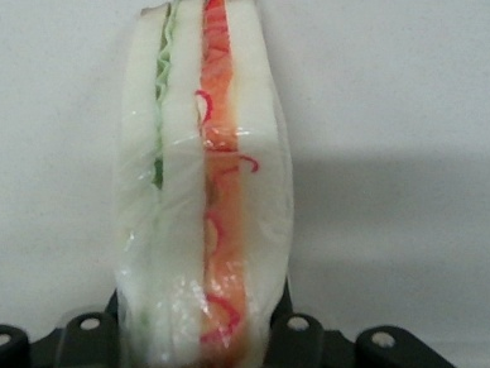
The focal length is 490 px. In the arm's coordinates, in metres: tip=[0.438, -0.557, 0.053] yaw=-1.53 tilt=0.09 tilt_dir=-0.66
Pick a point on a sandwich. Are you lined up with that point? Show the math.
Sandwich: at (203, 182)
Going straight down, the gripper lands at: (209, 283)
Gap right in the image ≈ 0.000 m
Gap up in the image ≈ 0.041 m
Image right, in the arm's axes = (cos(yaw), sin(yaw)) = (cos(-1.53), sin(-1.53)) = (0.041, -0.999)
Image up, in the arm's axes = (-sin(yaw), cos(yaw)) = (0.999, 0.041)
Move = gap right · image right + gap up · image up = 0.000 · (0.041, -0.999) + 0.041 · (0.999, 0.041) = (0.041, 0.002) m
Goal = tip + move = (0.438, -0.557) + (0.041, 0.002) = (0.479, -0.555) m
Length of the move = √(0.041² + 0.002²) = 0.041 m
Lined up (within 0.02 m)? 0.041 ≥ 0.02, so no
